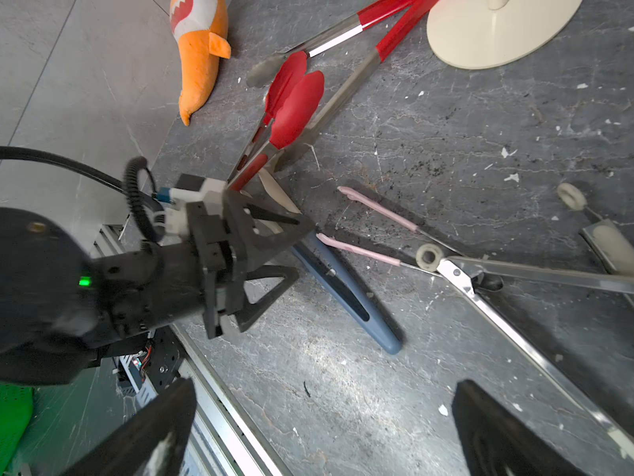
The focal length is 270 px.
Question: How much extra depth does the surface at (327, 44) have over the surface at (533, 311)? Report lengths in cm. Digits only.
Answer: 16.5

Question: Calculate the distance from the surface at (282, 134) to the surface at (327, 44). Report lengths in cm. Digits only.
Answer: 16.5

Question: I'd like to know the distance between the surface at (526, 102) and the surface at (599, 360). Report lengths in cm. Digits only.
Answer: 20.9

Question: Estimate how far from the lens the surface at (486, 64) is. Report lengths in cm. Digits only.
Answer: 26.2

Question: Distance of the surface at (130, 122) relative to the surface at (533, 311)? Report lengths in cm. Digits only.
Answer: 74.1

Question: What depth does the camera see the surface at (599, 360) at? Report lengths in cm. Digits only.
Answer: 18.4

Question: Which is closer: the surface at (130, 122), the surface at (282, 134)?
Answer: surface at (282, 134)

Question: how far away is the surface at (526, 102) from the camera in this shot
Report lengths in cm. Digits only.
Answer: 24.1

